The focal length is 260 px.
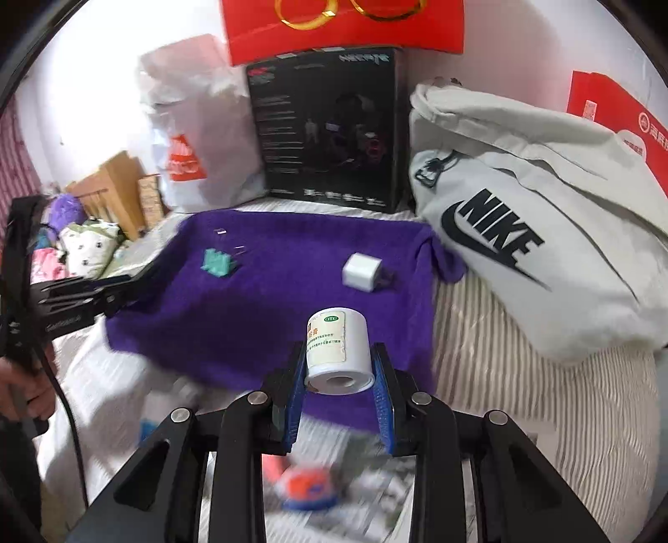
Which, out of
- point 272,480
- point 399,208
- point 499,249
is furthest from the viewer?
point 399,208

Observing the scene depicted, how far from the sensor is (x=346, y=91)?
23.9cm

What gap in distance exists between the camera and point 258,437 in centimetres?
6.2

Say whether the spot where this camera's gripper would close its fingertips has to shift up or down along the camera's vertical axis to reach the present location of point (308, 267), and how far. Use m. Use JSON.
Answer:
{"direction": "up", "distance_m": 0.055}

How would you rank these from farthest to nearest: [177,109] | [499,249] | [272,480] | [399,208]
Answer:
1. [399,208]
2. [177,109]
3. [499,249]
4. [272,480]

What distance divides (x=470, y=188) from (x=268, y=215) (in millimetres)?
235

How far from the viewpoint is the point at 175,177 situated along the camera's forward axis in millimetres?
326

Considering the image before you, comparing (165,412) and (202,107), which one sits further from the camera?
(202,107)

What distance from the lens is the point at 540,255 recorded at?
160 millimetres

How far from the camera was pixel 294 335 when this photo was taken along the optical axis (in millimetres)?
223

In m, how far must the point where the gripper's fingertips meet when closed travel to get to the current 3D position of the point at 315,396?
0.05

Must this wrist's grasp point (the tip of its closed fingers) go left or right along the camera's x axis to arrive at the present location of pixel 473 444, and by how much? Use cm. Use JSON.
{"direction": "right", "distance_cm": 4.0}

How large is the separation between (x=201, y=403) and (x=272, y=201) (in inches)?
12.87

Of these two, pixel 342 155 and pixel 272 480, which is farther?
pixel 342 155

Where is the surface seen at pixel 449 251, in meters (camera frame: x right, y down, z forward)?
(0.124, -0.038, 0.269)

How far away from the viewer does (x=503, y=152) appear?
194 millimetres

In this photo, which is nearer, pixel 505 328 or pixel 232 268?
pixel 505 328

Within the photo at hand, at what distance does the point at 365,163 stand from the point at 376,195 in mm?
49

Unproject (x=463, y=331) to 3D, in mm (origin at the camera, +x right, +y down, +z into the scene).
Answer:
(116, 43, 219)

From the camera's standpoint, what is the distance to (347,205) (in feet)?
1.21

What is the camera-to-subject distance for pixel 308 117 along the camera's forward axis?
280mm

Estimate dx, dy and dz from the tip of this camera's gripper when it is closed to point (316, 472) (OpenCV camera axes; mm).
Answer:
(-16, 88, 9)

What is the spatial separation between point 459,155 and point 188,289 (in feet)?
1.16

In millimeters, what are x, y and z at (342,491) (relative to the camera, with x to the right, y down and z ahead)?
(2, 144, 137)

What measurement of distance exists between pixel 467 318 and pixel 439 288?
44mm

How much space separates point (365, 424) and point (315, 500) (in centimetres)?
6.3

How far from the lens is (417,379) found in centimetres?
15.7
